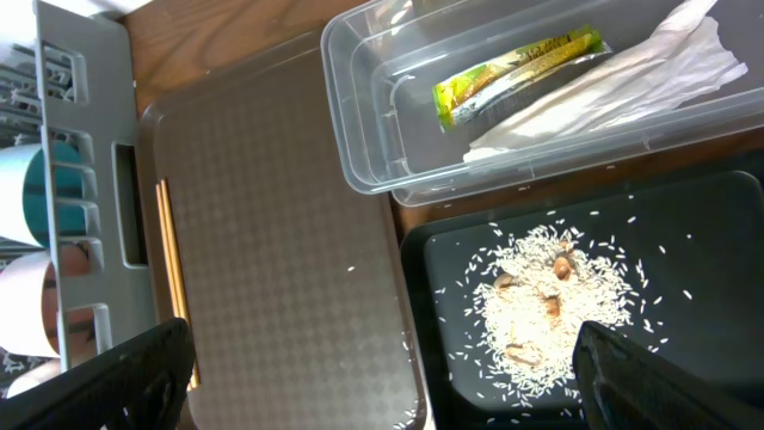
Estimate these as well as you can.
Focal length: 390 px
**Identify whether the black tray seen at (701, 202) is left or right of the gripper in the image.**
Right, as far as I can tell.

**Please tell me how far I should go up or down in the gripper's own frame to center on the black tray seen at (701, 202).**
The TCP, moving up or down in the gripper's frame to center on the black tray seen at (701, 202), needs to go 3.7 cm down.

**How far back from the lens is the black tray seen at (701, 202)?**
The black tray seen at (701, 202) sits about 27.8 cm away.

